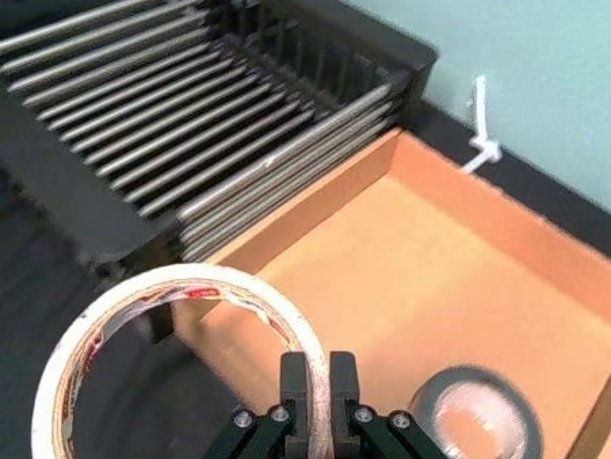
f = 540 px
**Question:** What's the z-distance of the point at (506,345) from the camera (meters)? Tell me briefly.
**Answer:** Approximately 0.319 m.

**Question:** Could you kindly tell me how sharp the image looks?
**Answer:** The image is somewhat soft and grainy, with slightly blurred details.

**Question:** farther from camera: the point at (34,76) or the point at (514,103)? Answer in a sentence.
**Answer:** The point at (514,103) is farther.

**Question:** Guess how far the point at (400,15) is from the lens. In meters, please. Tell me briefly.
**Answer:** 0.458 m or so.

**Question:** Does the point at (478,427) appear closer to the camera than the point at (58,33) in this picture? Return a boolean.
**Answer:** True

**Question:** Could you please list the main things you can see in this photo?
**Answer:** Two tape rolls, open box, black rack with metal rods, gripper, white tie

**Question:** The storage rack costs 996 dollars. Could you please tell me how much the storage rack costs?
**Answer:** The storage rack costs 996 dollars.

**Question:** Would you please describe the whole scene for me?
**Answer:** A dark gripper is holding a large, pale roll of tape by its edge, above an open orange-brown box with a grey roll inside. Beside the box is a black rack with a row of metal rods, on a dark surface. A pale blue-green wall and a small white tie or strip are visible at the upper right.

